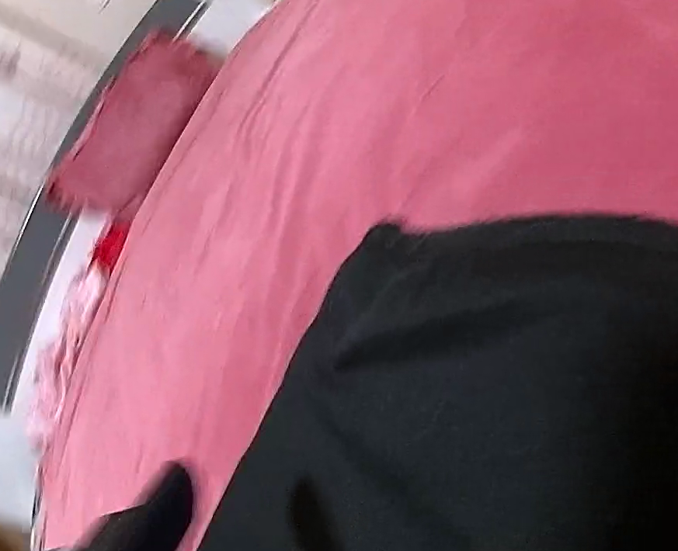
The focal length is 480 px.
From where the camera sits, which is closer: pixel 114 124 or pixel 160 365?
pixel 160 365

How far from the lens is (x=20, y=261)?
5.375 feet

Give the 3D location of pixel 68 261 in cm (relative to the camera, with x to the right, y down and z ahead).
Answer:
(-109.8, -8.8, 172.3)

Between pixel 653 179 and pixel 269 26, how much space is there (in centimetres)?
128.3

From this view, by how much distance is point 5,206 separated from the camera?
1.61m

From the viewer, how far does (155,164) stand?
166.9cm

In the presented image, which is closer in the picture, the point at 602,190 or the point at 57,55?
the point at 602,190

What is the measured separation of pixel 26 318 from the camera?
5.459 feet

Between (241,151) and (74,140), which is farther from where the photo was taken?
(74,140)

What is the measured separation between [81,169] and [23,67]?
0.59 m

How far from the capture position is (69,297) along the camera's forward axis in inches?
66.54

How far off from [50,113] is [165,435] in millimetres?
1802

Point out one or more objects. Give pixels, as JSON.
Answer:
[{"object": "pants", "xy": [509, 406]}]

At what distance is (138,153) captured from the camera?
1650mm

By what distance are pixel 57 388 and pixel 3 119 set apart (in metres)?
1.12

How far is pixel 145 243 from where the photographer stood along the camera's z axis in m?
1.07

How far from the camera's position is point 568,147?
160 mm

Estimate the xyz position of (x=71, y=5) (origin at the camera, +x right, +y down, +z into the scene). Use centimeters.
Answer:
(-119.1, -122.5, 161.9)
